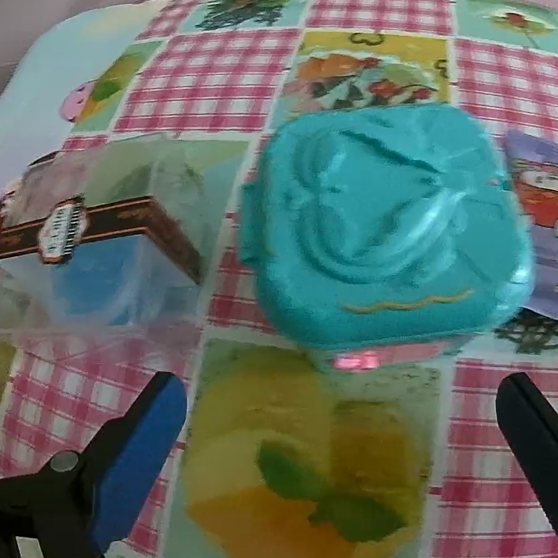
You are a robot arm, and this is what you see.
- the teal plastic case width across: 9 centimeters
